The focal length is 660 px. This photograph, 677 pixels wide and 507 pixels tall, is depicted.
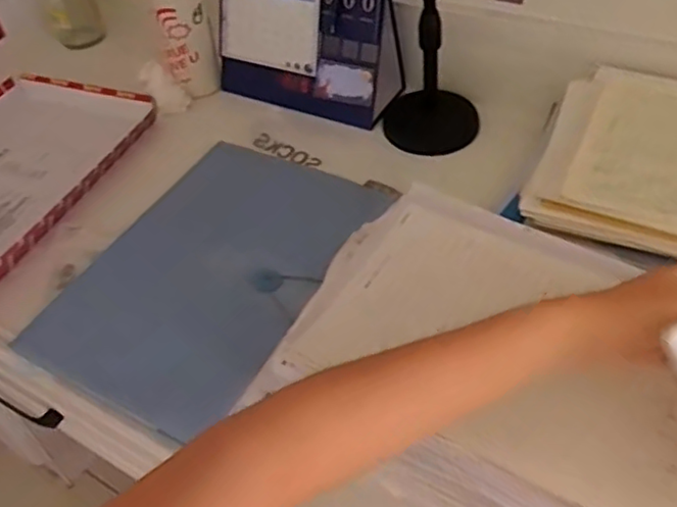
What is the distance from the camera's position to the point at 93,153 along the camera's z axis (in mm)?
762

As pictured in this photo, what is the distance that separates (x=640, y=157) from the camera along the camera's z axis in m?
0.595

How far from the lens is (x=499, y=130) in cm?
75.0

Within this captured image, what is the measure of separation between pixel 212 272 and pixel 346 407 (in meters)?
0.396

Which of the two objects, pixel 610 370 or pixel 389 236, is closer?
pixel 610 370

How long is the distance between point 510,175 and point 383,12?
0.755 ft

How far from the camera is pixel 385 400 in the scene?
0.365m

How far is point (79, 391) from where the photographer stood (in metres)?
0.646

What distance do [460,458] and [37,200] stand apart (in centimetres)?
55.9

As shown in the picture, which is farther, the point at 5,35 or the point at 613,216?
the point at 5,35

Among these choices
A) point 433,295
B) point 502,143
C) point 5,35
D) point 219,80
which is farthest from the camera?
point 5,35

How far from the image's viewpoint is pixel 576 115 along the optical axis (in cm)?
64.1

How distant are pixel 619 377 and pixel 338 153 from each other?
18.20 inches

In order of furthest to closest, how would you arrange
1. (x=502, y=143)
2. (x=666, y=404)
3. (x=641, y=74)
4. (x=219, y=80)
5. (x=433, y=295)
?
(x=219, y=80)
(x=502, y=143)
(x=641, y=74)
(x=433, y=295)
(x=666, y=404)

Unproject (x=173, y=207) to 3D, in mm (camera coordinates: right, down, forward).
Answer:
(-180, -51, 718)

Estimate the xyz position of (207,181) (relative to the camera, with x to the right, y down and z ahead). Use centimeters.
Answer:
(-14.7, -8.2, 73.9)

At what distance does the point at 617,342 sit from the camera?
378mm

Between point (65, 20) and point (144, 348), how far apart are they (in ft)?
1.706

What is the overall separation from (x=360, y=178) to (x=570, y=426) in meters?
0.421

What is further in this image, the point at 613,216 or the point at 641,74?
the point at 641,74

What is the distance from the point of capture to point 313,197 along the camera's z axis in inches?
29.32

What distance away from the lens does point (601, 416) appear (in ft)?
1.263

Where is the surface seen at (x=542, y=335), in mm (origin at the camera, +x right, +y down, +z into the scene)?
(114, 45, 380)
